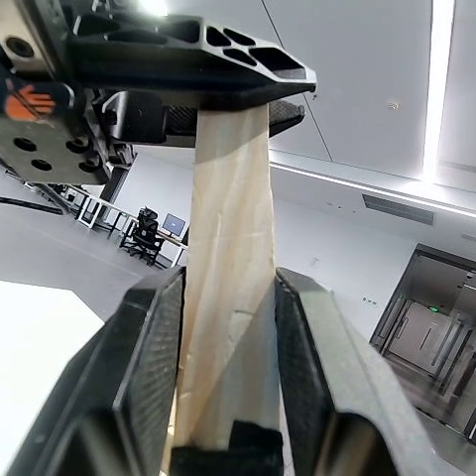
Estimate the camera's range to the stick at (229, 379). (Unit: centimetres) The depth is 8.3 cm.
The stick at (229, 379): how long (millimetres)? About 109 mm.
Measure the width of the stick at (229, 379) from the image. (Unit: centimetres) About 2.7 cm, judging by the image.
